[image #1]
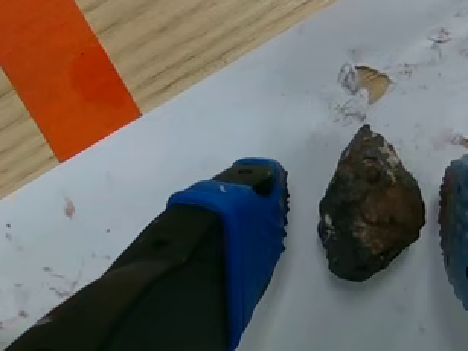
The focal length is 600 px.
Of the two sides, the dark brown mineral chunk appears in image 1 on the right.
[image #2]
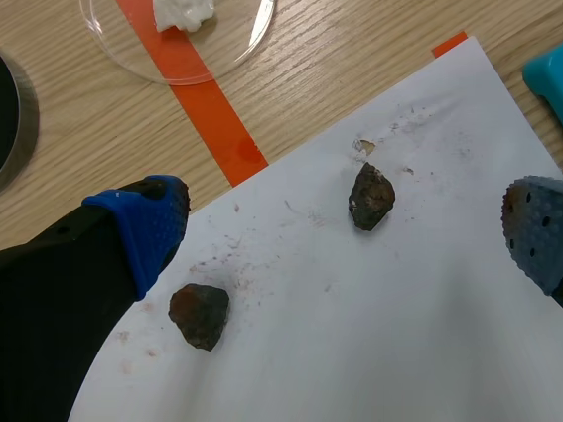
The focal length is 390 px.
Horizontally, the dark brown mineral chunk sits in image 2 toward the right.
